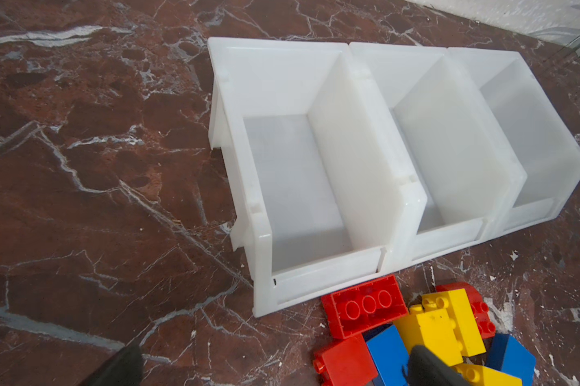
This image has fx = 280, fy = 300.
**If you want to line up with the yellow brick near 452,300, is it a left or a right move?**
Right, judging by the image.

**How far is the blue brick near 512,360 displaced sideways from the gripper fingers? Give it in centimeters.**
21.9cm right, more or less.

**Where does the red lego near 365,305 sit laterally compared with the fingertips? Give it in centimeters.**
Roughly 7.8cm right.

